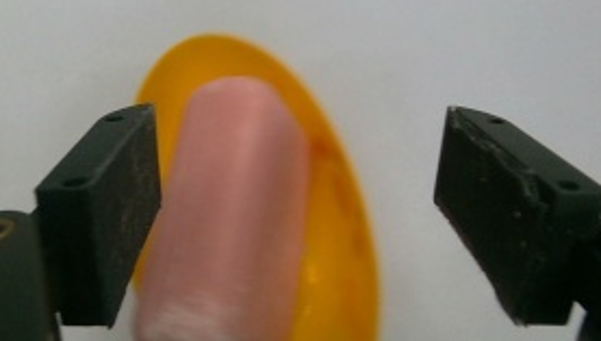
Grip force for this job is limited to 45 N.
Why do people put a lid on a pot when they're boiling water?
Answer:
A lid keeps the heat in, so the water boils sooner.
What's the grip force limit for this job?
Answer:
45 N
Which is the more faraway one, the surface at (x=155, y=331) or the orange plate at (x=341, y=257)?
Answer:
The orange plate at (x=341, y=257)
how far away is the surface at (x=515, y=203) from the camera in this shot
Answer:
~3.3 inches
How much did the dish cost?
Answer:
I can't tell its price from a photo.
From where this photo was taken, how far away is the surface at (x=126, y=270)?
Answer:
~3.5 inches
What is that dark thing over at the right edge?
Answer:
A black gripper finger
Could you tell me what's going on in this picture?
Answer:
A smooth pink, rounded object rests on a yellow-orange oval dish on a pale surface, with black gripper fingers on either side.
